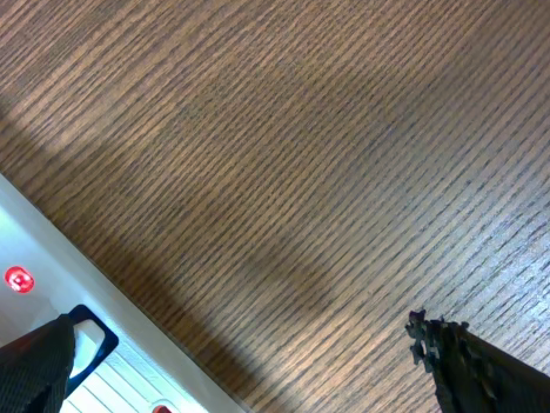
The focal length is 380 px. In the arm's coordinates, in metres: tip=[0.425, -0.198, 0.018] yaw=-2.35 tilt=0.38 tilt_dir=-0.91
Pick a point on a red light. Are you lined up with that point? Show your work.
Red light: pixel (19, 279)
Where the gripper would land: (248, 304)
Offset right in the picture ≈ -0.061 m
Offset up in the picture ≈ 0.015 m
Picture right, in the arm's axes = (cos(yaw), sin(yaw)) = (cos(-2.35), sin(-2.35)) = (-0.703, -0.711)
Picture up, in the arm's axes = (-sin(yaw), cos(yaw)) = (0.711, -0.703)
Move = offset right × picture right + offset up × picture up = -0.061 × (-0.703, -0.711) + 0.015 × (0.711, -0.703) = (0.054, 0.033) m
Goal = tip + move = (0.425, -0.198) + (0.054, 0.033) = (0.479, -0.165) m
Length of the move = √(0.054² + 0.033²) = 0.063 m
Lined up (within 0.02 m)? 0.063 ≥ 0.02, so no
